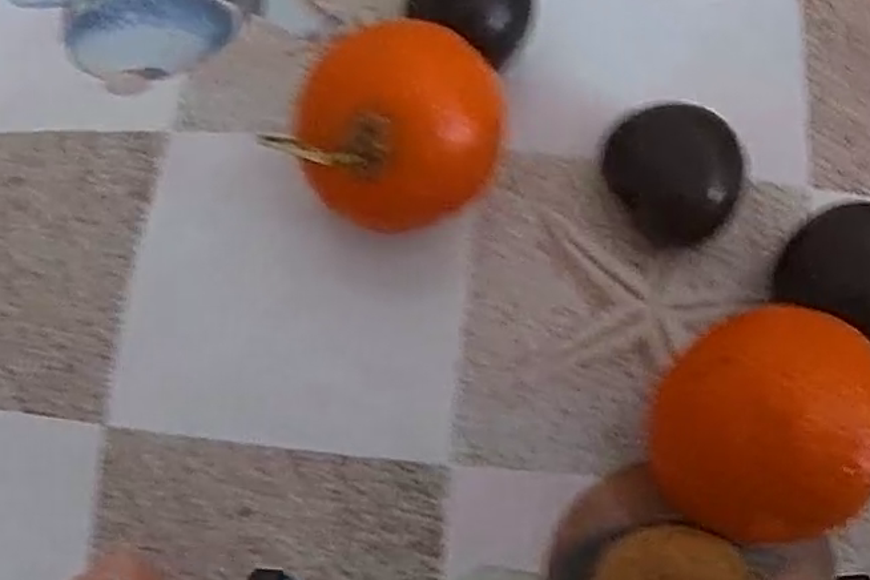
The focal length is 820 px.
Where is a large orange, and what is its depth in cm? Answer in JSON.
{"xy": [394, 140], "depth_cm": 12.3}
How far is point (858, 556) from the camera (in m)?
0.144
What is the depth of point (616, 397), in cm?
14.7
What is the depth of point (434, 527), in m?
0.139
